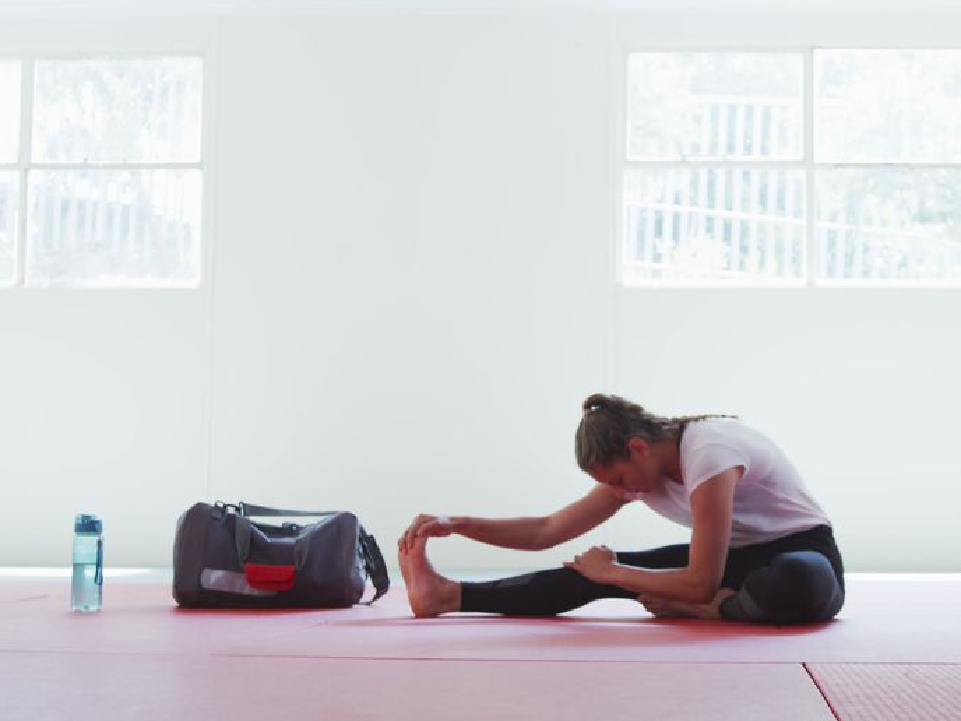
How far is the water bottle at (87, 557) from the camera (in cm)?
380.5
